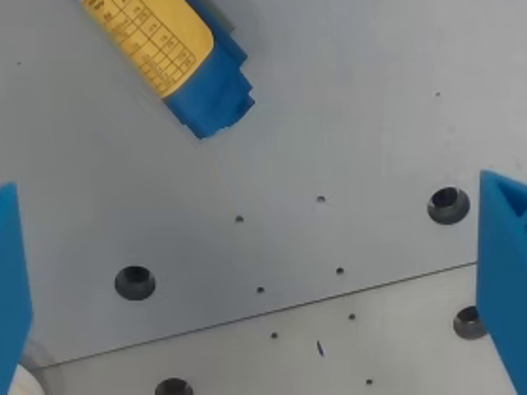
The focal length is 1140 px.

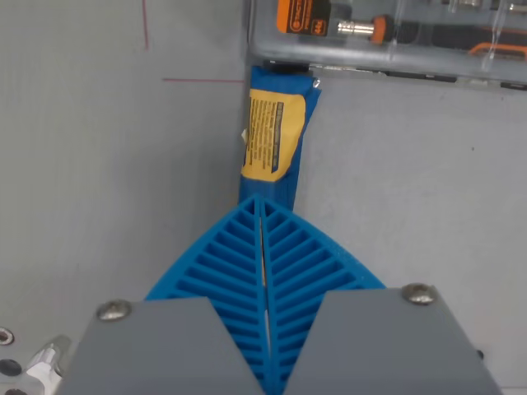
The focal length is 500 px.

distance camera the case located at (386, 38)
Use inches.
9.9 inches
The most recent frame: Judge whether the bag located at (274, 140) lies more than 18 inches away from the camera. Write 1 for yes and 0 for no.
0
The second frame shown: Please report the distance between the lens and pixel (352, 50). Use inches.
10.0 inches
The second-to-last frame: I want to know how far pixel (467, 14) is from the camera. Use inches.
17.8 inches
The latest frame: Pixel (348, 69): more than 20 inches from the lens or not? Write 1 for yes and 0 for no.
0
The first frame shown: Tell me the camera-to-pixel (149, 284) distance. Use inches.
19.7 inches
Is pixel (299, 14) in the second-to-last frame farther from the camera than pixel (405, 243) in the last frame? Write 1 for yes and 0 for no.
1
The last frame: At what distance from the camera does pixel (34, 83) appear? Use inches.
10.9 inches
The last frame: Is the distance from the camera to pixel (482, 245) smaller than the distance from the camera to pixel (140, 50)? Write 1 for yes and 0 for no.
0
